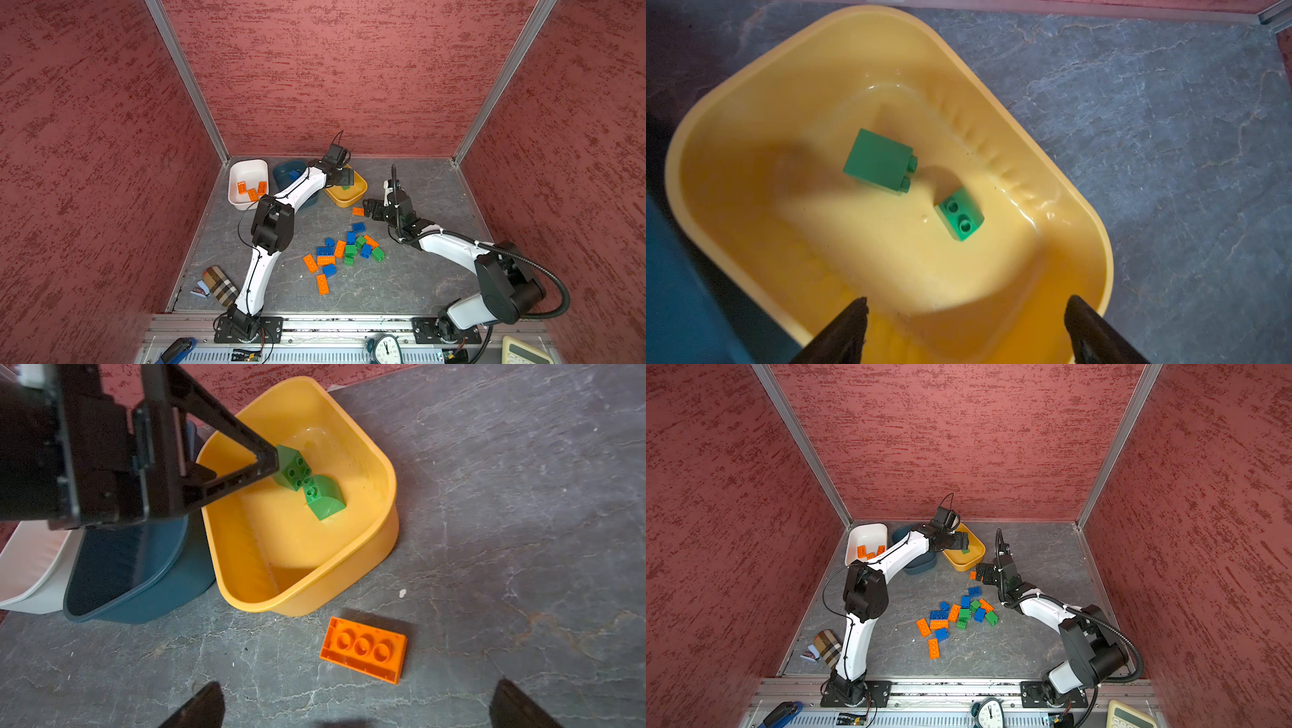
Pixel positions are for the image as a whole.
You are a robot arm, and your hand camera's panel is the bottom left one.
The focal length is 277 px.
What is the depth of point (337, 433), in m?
0.318
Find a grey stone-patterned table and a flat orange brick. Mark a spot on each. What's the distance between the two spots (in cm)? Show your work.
Grey stone-patterned table: pixel (560, 516), depth ~ 21.3 cm
Flat orange brick: pixel (362, 649), depth ~ 21.4 cm
Difference across the image ~ 18.0 cm
Depth difference = 21.4 - 21.3 = 0.1 cm
Distance = sqrt(difference across the image**2 + depth difference**2) = sqrt(18.0**2 + 0.1**2) = 18.0 cm
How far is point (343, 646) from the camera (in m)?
0.220
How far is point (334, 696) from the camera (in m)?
0.216
